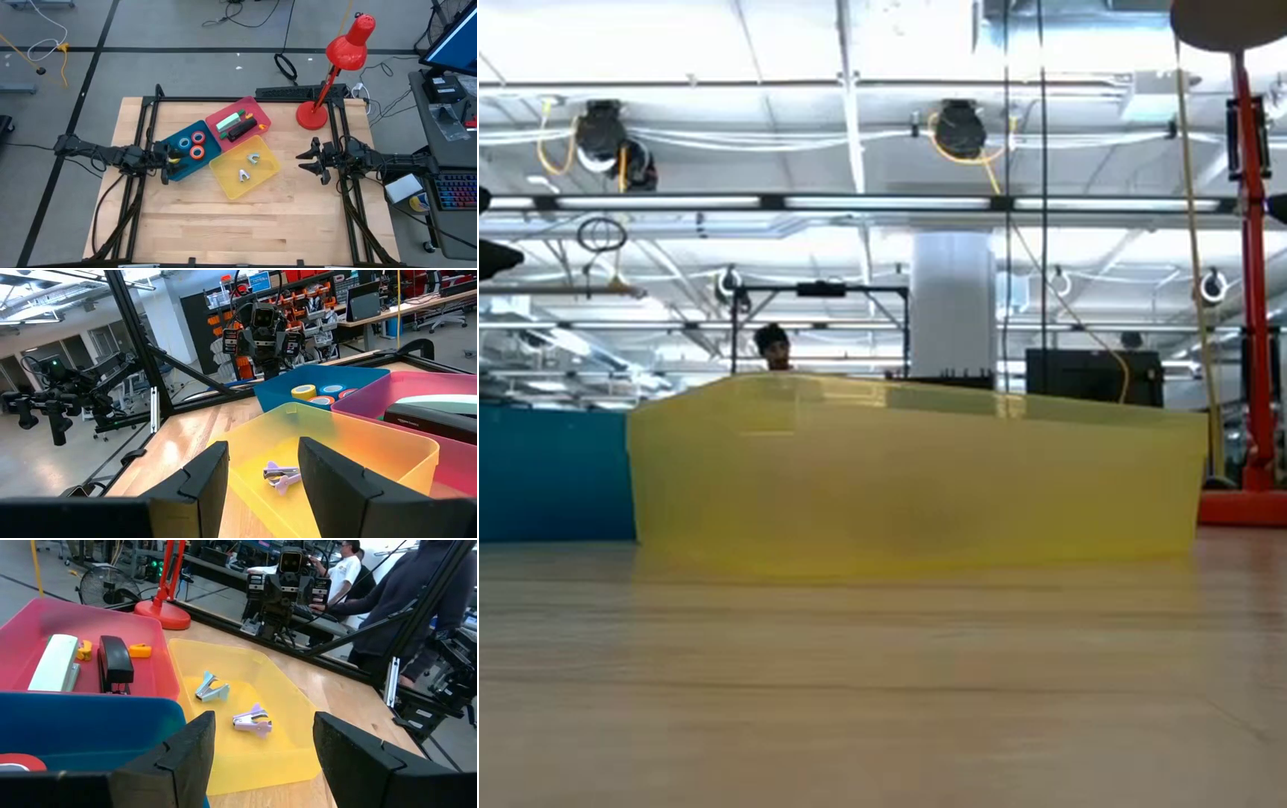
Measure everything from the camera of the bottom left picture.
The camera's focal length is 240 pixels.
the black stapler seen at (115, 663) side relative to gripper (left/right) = left
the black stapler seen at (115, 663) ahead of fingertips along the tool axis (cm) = 19
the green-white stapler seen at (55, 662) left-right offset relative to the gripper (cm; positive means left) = 22
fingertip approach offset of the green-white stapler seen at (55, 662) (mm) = 168
